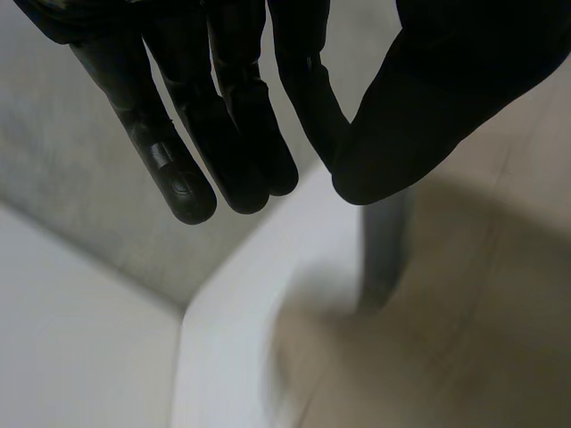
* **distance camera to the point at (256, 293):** 480 mm
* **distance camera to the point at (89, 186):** 561 mm
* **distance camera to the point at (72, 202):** 564 mm
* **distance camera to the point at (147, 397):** 446 mm
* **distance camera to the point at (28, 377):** 367 mm
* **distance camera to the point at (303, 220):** 515 mm
